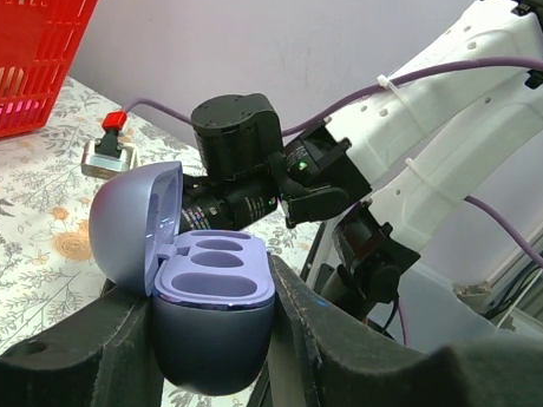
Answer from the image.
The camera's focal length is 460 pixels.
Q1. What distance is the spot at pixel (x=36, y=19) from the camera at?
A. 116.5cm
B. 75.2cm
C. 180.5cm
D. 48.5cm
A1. D. 48.5cm

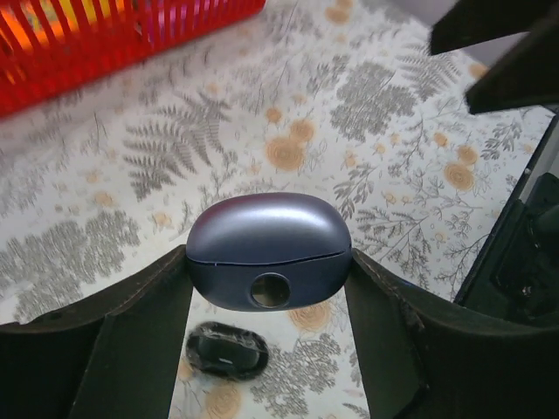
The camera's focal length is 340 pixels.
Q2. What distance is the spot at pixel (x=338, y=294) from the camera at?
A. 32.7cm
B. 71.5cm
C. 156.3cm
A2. A. 32.7cm

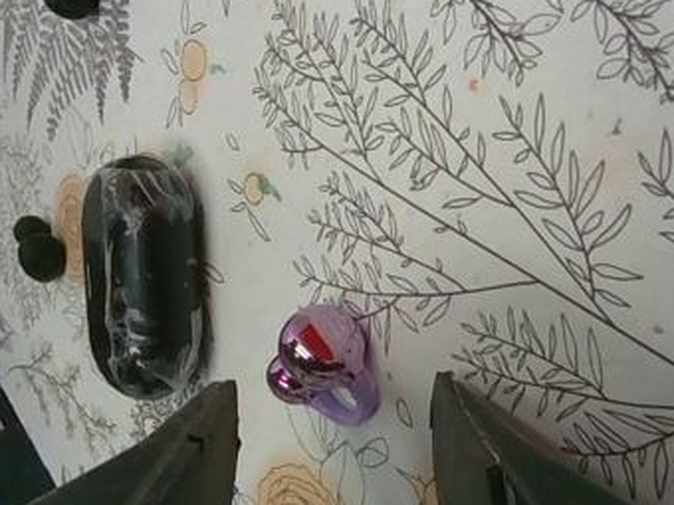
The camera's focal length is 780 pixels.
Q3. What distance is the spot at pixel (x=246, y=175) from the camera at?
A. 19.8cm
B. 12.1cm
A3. A. 19.8cm

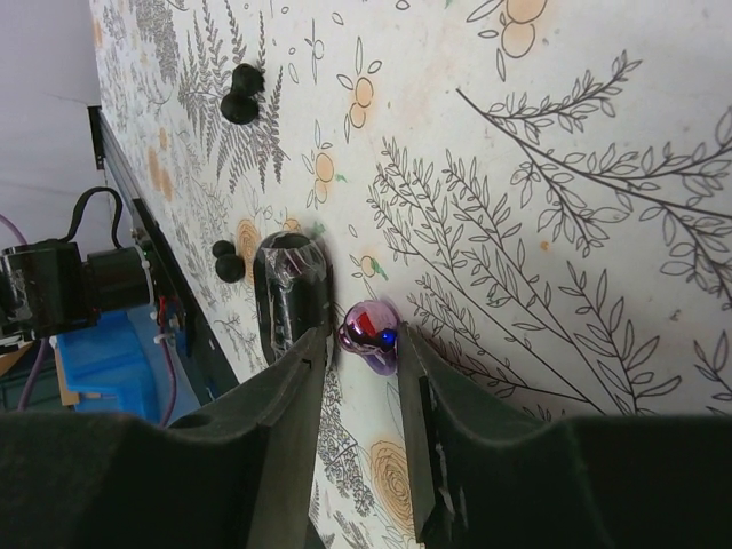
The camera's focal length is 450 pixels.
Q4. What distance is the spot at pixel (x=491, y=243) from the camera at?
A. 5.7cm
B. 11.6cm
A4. B. 11.6cm

